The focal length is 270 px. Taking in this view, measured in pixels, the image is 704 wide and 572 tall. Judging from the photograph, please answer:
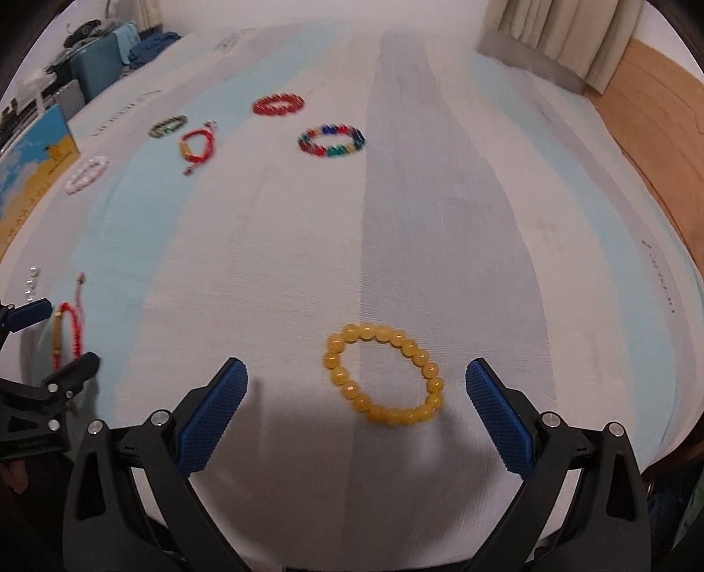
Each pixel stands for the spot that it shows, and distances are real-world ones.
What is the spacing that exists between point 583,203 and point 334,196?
1.194 ft

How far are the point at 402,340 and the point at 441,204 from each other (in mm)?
129

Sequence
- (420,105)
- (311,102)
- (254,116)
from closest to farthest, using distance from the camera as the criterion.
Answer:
(254,116) < (311,102) < (420,105)

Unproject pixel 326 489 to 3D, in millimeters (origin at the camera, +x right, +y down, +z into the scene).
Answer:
(-17, 105, 112)

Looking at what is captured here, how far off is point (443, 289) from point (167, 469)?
0.18 meters

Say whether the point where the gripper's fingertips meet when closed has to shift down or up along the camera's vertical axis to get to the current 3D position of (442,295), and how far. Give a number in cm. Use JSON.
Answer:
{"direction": "up", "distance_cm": 3.1}

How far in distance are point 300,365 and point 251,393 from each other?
0.03m

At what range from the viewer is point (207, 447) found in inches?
2.69

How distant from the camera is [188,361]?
0.13 metres

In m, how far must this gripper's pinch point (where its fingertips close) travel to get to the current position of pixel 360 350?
0.02

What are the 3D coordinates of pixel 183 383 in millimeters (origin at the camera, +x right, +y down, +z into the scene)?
(-102, 56, 126)

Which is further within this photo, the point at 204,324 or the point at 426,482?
the point at 204,324

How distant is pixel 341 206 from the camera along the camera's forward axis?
0.20 metres

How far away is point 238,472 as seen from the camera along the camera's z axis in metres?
0.11

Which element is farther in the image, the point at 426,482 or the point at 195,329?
the point at 195,329

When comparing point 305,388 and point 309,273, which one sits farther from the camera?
point 309,273

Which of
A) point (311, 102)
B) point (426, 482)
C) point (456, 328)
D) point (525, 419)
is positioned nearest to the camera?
point (525, 419)

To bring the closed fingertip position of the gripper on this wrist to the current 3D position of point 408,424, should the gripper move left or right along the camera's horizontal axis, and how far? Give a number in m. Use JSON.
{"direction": "right", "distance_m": 0.026}

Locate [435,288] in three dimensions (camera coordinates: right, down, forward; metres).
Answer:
(0.051, 0.001, 0.178)

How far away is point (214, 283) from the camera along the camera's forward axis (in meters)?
0.16

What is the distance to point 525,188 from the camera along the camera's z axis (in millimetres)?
264

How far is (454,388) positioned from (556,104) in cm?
104.4

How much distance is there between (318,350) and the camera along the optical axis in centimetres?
14.9

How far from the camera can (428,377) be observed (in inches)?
5.82

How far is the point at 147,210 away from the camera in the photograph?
0.594ft

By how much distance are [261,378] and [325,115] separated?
309 millimetres

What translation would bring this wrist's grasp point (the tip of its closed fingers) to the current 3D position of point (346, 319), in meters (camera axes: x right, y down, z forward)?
(-0.009, -0.017, 0.030)
